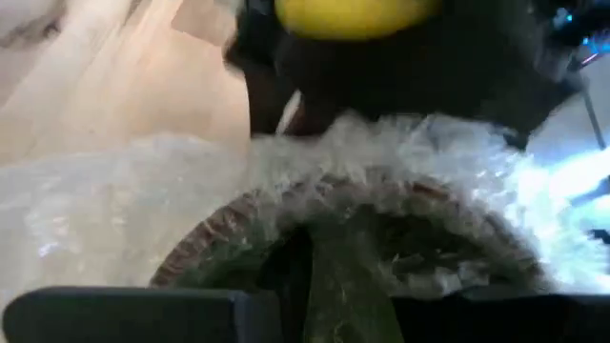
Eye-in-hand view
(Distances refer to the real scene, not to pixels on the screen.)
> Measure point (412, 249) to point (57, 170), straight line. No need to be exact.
approx. 16 centimeters
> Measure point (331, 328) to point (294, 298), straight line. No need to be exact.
approx. 3 centimeters
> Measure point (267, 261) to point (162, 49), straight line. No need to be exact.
approx. 17 centimeters
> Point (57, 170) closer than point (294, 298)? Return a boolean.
false
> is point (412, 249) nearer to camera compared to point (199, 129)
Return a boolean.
true
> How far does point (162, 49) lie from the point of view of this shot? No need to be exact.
approx. 19 centimeters
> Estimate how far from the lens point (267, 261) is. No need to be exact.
approx. 7 centimeters
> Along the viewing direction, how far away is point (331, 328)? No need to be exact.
approx. 10 centimeters
